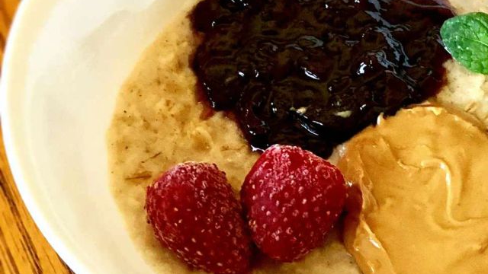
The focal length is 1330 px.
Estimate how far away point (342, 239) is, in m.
0.284
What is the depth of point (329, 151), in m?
0.296
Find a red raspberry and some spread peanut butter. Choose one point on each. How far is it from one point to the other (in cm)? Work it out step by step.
Red raspberry: at (292, 201), depth ≈ 26.8 cm
Spread peanut butter: at (479, 220), depth ≈ 27.6 cm
Offset across the image ≈ 3.9 cm
Depth offset = 27.6 − 26.8 = 0.8 cm
Straight-line distance = √(offset across the image² + depth offset²) = √(3.9² + 0.8²) = 4.0 cm
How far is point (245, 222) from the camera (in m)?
0.276
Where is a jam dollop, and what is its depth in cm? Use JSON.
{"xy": [314, 52], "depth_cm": 30.2}
